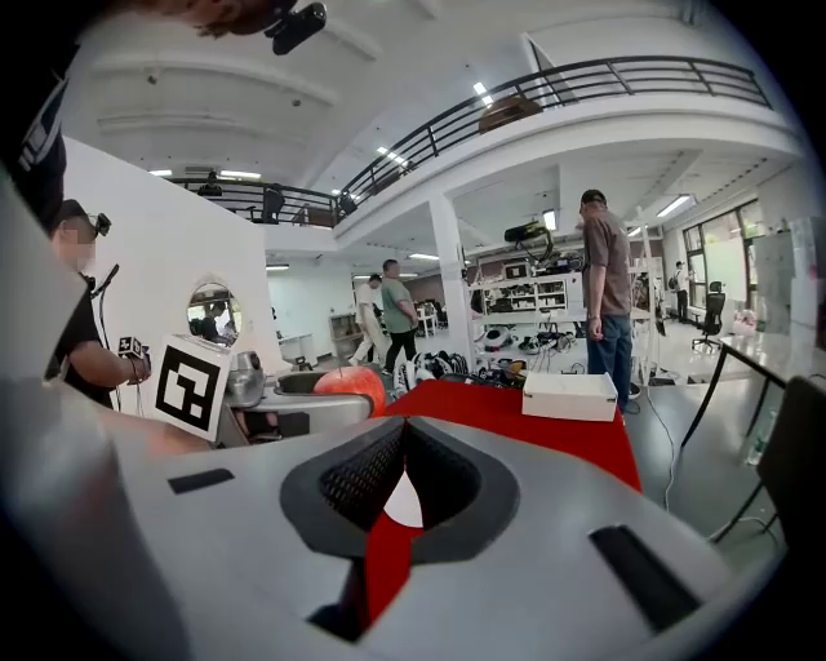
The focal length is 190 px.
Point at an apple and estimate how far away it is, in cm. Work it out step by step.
Location: (351, 384)
Endpoints: (326, 374), (385, 398)
Span in the image = √((385 - 326)² + (398 - 374)²) = 64 px
True span ≈ 6.9 cm
Depth = focal length × true span / span in the image = 190 × 6.9 / 64 = 20.5 cm
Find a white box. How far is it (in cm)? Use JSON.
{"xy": [568, 395], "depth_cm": 39.5}
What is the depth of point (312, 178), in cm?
423.6
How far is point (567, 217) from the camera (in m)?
2.881
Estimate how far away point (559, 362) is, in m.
1.763
